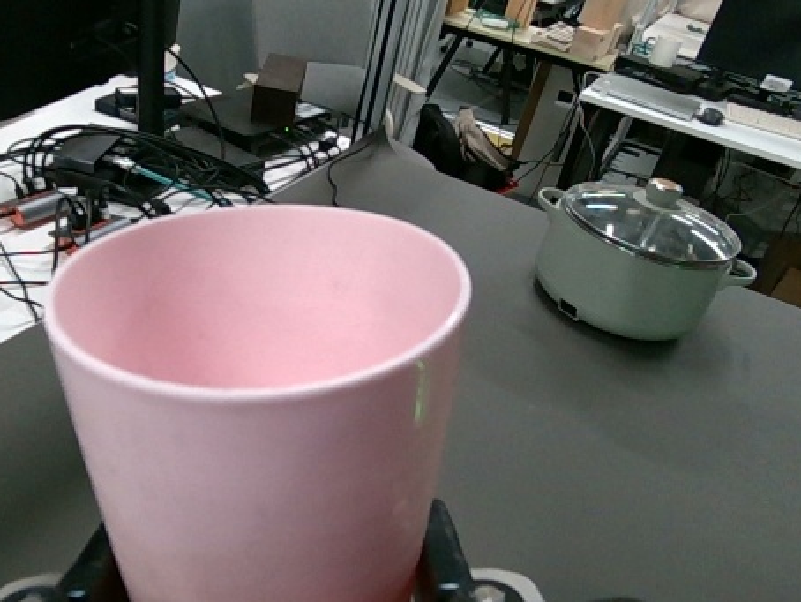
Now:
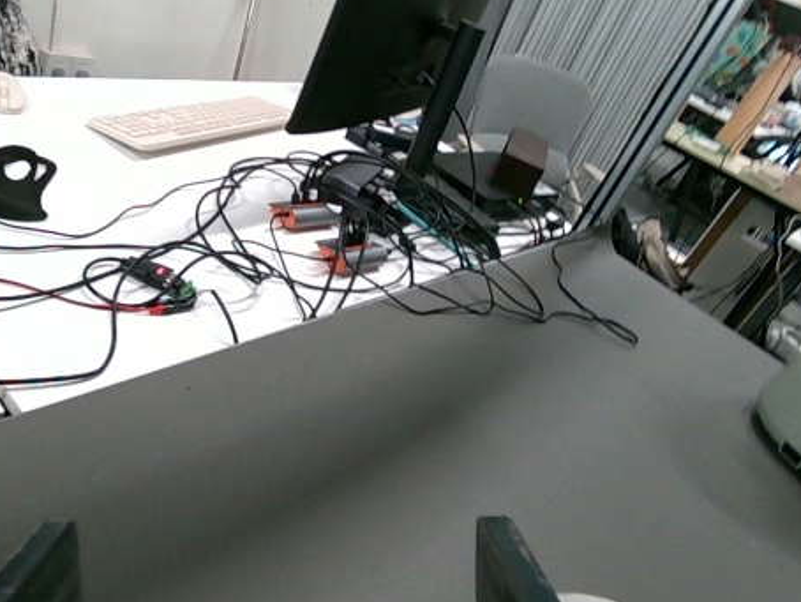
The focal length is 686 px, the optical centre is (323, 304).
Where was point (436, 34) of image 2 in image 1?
out of view
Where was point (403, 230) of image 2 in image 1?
[153, 194]
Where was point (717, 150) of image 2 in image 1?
[507, 26]
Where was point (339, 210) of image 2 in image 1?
[74, 192]
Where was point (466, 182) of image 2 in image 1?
[219, 125]
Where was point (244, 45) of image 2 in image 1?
hidden
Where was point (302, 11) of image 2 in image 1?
out of view
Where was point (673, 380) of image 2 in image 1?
hidden
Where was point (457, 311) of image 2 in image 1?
hidden
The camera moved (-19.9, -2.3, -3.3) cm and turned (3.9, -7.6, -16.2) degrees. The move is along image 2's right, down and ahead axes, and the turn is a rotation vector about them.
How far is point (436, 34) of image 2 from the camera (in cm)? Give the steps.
In image 1: out of view, so can't triangulate
Depth by eye: about 104.8 cm
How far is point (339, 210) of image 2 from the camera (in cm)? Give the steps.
In image 1: (74, 192)
Lens distortion: small
Without the rotation = (74, 192) rotated by (-3.9, 7.6, 16.2) degrees = (206, 193)
Disparity in x = 206 - 339 = -133 px
Pixels from centre = 206 - 323 = -117 px
Depth = (focal length * move right - pixels from centre * move ahead) / disparity = (686 * (-19.9) - (-117) * (-3.3)) / (-133) = (-13651.4 - 386.1) / (-133) = -14037.5 / (-133) = 105.5 cm
